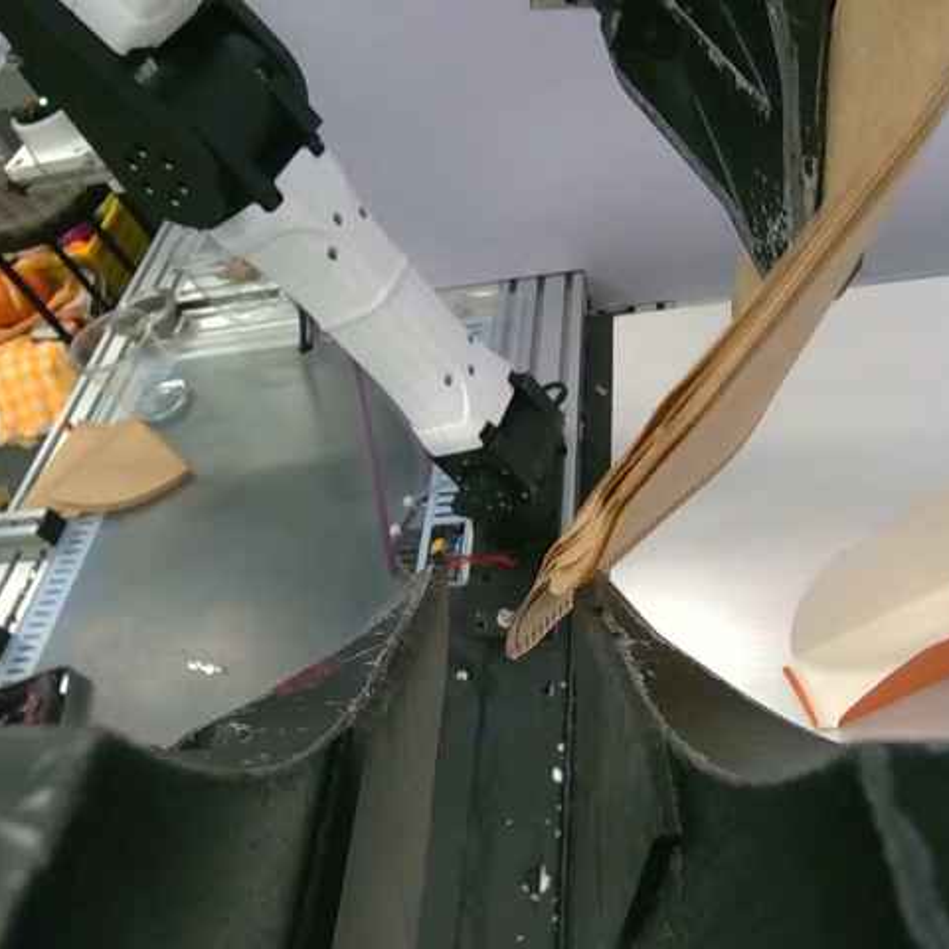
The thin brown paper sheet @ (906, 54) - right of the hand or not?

yes

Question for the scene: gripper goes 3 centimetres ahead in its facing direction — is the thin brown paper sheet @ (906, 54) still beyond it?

yes

